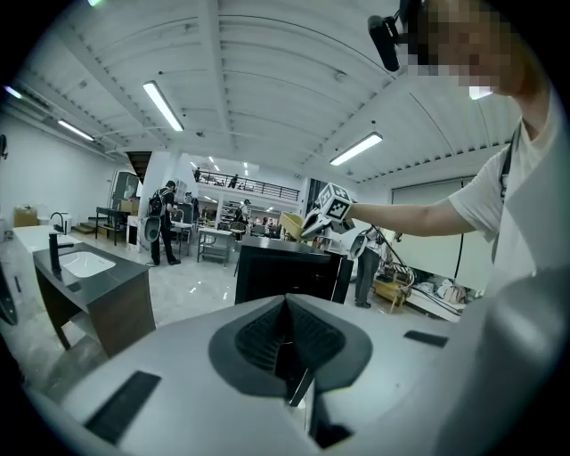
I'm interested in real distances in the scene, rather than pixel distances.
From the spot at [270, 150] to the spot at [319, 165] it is 1.3m.
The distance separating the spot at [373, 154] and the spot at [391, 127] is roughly 0.9m.
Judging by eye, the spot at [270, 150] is 3.1m from the camera.
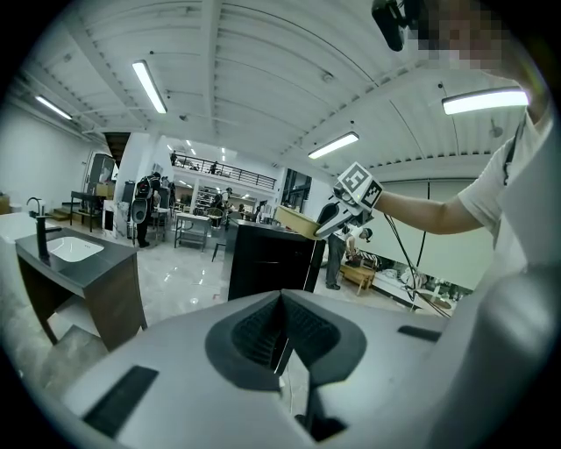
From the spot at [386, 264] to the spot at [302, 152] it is 3.5m.
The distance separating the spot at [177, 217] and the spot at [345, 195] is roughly 3.3m.
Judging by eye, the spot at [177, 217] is 2.6m from the camera.
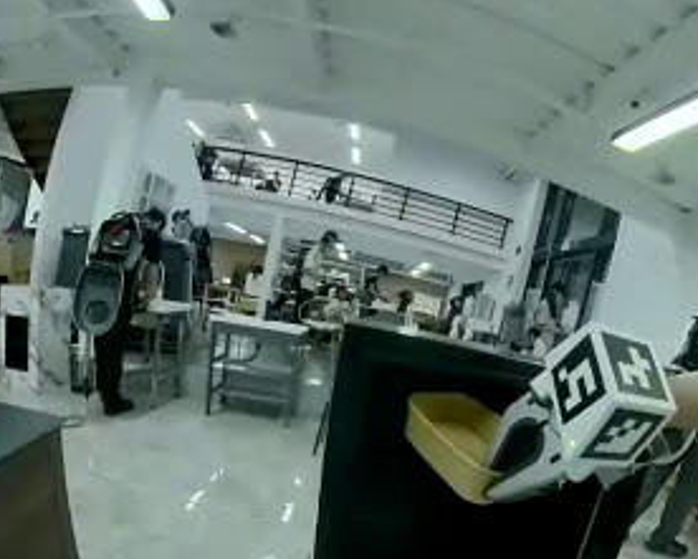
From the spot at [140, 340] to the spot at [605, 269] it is 5.2m.
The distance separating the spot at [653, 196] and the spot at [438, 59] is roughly 2.5m.
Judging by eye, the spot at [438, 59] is 2.8m from the camera.
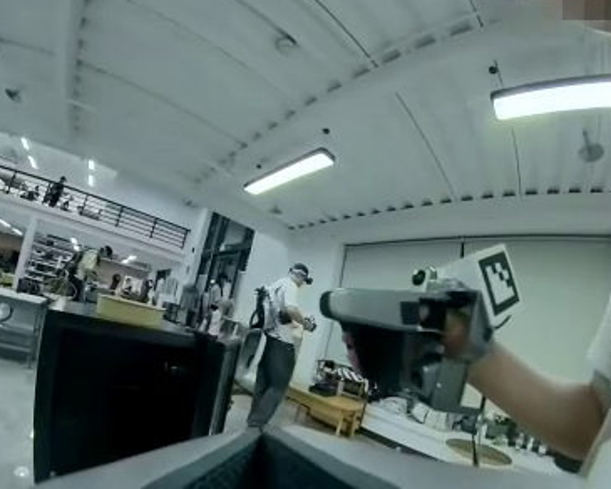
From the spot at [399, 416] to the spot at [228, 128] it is 3.7m.
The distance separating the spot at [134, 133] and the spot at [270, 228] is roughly 2.6m.
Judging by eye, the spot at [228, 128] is 2.6m from the camera.
